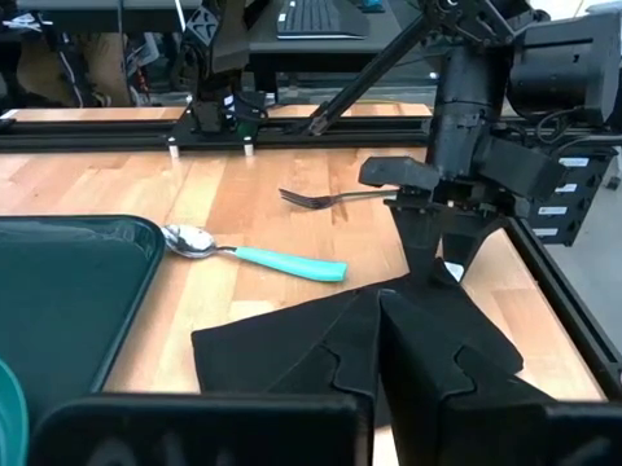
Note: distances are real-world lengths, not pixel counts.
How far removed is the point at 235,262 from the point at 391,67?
0.33m

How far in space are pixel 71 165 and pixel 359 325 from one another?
24.61 inches

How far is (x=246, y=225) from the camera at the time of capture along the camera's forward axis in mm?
470

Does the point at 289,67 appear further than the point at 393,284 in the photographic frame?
Yes

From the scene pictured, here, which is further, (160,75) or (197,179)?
(160,75)

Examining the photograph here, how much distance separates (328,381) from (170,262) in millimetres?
389

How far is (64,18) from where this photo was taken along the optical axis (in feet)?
2.80

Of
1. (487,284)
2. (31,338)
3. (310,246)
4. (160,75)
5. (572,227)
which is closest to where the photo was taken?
(31,338)

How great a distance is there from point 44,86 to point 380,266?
2.45m

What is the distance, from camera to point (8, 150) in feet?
2.04

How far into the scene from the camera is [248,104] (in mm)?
622

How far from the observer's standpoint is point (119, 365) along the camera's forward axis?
0.33 meters

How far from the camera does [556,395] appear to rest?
0.975 feet

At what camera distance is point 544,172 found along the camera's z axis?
0.31m

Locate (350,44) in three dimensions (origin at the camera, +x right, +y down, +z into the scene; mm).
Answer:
(80, -378, 840)

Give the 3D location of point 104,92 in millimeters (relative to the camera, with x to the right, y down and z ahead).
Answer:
(-1068, -727, 2194)

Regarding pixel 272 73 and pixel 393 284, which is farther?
pixel 272 73

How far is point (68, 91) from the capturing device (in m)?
2.24

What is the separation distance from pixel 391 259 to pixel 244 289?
148mm

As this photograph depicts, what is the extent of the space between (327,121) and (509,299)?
13.74 inches

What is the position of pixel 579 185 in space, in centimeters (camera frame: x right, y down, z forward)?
(42.3, -7.4, 64.2)

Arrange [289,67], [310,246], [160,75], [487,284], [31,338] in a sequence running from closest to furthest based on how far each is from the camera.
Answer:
[31,338] < [487,284] < [310,246] < [289,67] < [160,75]

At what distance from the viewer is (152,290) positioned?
1.284ft
